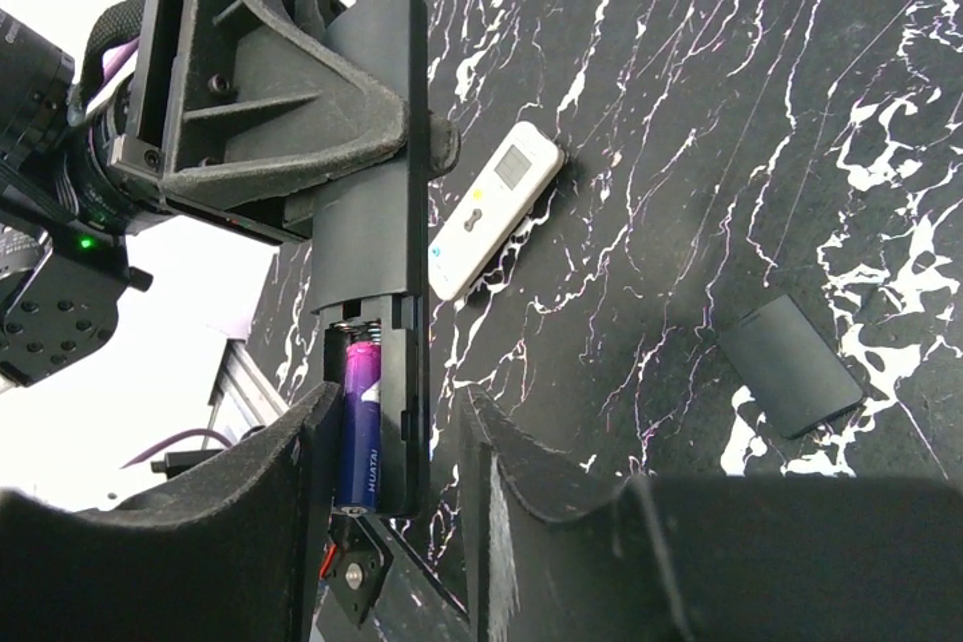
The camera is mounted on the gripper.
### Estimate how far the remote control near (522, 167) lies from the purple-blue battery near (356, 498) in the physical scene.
Around 11.6 inches, point to point.

